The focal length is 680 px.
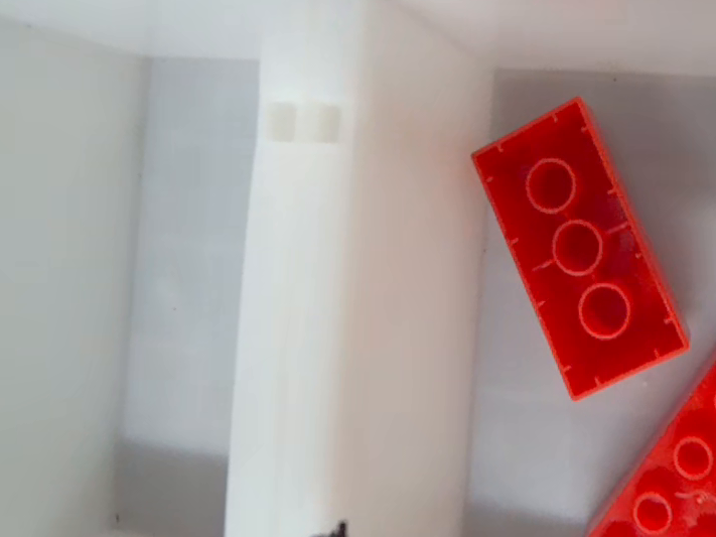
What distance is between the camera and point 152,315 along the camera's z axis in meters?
0.26

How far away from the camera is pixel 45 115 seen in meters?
0.23

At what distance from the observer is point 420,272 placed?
0.16m

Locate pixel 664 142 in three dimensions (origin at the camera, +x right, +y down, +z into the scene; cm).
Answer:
(8.1, -3.1, 16.9)

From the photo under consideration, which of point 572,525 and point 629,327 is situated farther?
point 572,525

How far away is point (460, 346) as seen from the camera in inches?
7.42

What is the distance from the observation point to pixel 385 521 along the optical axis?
0.16 meters

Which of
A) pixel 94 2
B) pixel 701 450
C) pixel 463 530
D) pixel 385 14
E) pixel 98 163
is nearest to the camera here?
pixel 385 14

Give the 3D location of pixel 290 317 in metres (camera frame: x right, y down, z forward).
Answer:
(-0.011, 0.008, 0.138)

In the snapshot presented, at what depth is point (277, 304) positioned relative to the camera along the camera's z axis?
139 mm

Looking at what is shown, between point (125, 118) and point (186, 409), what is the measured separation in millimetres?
90

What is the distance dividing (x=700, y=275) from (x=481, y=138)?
0.228 feet

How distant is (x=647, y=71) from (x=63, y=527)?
21.5 centimetres

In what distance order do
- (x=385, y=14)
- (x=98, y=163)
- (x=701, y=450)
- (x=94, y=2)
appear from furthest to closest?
(x=98, y=163) → (x=94, y=2) → (x=701, y=450) → (x=385, y=14)

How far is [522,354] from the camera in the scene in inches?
7.64

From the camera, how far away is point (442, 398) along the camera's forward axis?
0.18 m

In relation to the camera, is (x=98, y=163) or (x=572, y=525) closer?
(x=572, y=525)

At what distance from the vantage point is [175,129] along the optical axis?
0.25 meters

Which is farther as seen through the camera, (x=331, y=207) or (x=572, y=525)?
(x=572, y=525)

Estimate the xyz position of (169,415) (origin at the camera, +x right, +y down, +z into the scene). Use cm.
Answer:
(-5.5, 4.2, 25.5)

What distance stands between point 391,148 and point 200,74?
121 millimetres

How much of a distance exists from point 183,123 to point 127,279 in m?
0.05
